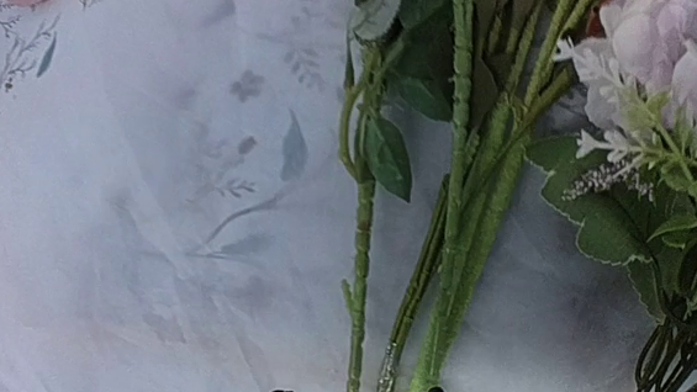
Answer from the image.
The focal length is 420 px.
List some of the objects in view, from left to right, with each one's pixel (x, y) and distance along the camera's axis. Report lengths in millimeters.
1. green flower stem: [352, 95], 152 mm
2. green flower stem: [495, 33], 144 mm
3. green flower stem: [521, 48], 141 mm

